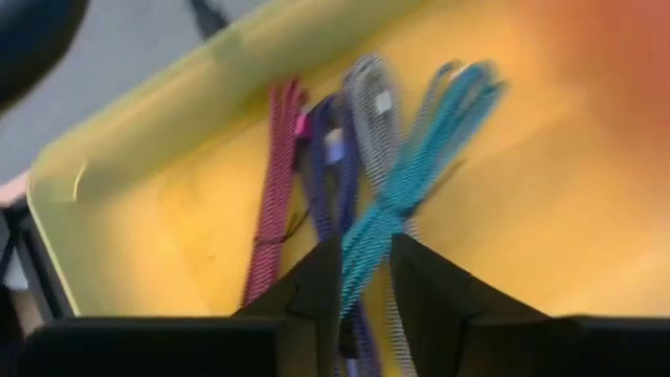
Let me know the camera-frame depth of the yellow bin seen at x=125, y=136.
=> approximately 15.9 centimeters
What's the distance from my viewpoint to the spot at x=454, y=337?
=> approximately 6.2 centimeters
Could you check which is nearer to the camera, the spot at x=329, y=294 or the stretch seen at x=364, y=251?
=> the spot at x=329, y=294
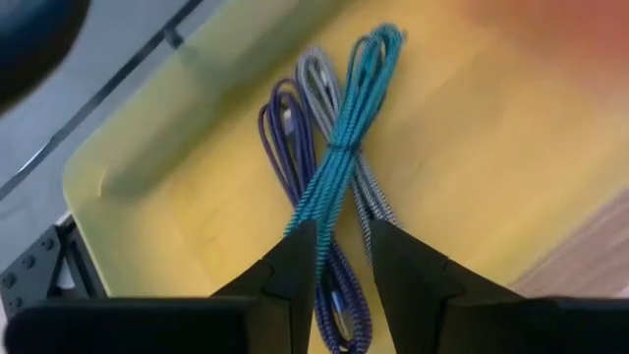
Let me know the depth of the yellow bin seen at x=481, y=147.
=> approximately 17.2 centimeters
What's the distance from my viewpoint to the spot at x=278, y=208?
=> approximately 20.0 centimeters
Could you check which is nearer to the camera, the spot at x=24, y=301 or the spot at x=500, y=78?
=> the spot at x=500, y=78
